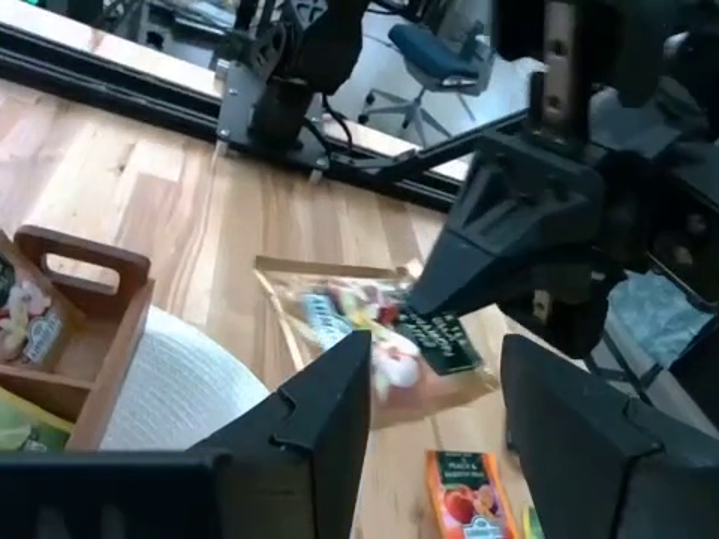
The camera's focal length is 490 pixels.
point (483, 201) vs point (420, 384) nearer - Point (420, 384)
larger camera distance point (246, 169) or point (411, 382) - Point (246, 169)
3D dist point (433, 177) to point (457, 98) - 310 cm
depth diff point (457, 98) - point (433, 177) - 282 cm
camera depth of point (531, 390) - 9 cm
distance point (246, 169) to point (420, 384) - 43 cm
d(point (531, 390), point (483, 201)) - 12 cm
